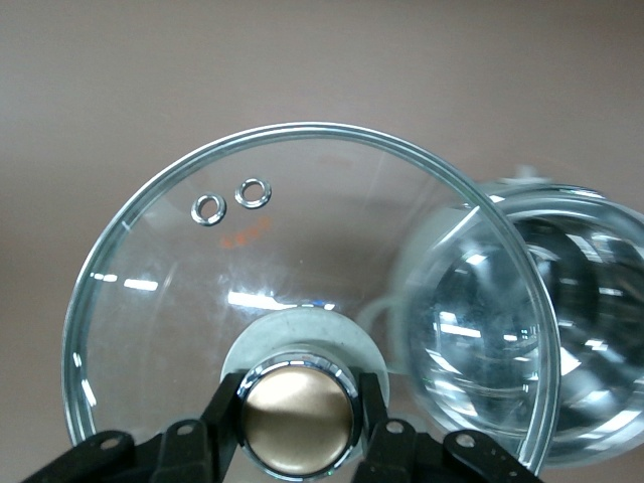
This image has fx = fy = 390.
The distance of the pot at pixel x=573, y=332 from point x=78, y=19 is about 63.5 cm.
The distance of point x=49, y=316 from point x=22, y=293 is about 4.8 cm.
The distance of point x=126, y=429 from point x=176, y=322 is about 5.9 cm.
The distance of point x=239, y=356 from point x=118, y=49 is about 45.9 cm.
